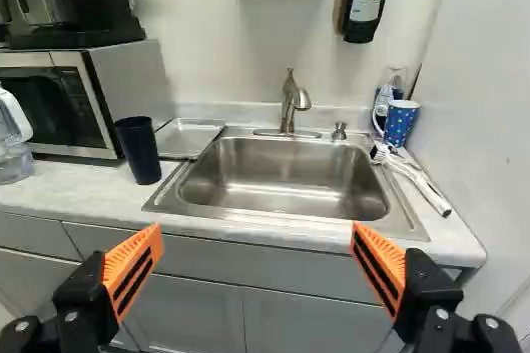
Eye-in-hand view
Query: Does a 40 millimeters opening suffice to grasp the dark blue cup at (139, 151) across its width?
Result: no
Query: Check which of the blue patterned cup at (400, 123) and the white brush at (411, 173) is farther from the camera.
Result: The blue patterned cup is the more distant one.
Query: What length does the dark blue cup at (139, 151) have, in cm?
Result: close to 17.4 centimeters
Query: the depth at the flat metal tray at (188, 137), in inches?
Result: About 33.3 inches from the camera.
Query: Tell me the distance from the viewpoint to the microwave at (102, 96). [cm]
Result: 58.8 centimeters, roughly.
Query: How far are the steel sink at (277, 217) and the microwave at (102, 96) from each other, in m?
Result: It comes to 0.520 meters.
